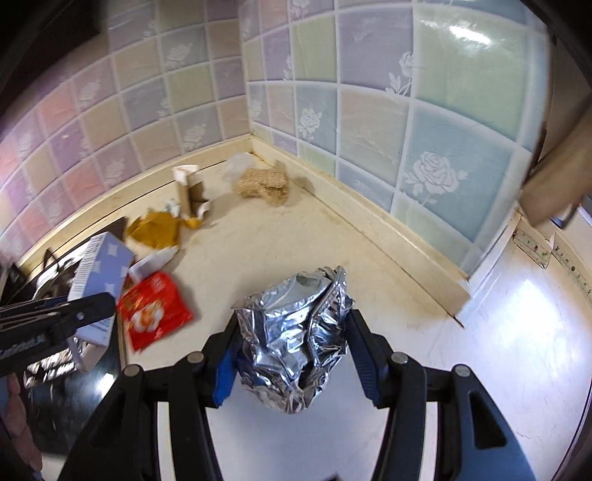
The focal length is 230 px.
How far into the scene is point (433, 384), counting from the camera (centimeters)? In camera coordinates, point (433, 384) has a depth of 6.1cm.
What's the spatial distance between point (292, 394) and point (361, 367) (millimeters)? Taking depth into account, point (292, 394) and point (361, 367) are 38mm apart.
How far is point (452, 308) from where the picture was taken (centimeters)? From the viewpoint of this photo, point (452, 308) is 18.9cm away.
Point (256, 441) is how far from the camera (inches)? Point (256, 441) appears at a camera distance of 5.2in.
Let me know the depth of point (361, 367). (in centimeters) Point (361, 367) sits 8.4cm from the camera.
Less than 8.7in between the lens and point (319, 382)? yes
